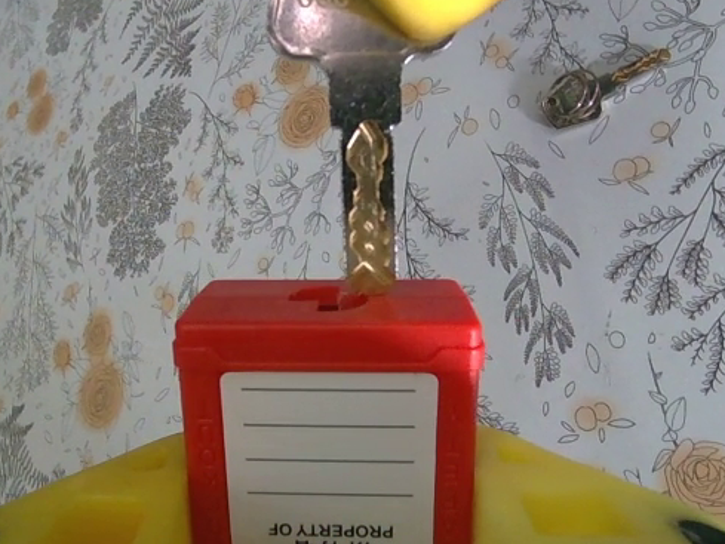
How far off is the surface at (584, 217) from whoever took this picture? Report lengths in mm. Around 244mm.
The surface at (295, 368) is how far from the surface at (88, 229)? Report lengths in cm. Around 40.0cm.
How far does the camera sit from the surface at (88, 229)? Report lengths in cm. Around 41.5cm.
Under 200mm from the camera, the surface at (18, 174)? No.
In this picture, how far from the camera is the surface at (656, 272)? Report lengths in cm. Around 22.6cm.
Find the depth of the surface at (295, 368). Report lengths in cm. Around 7.0cm.
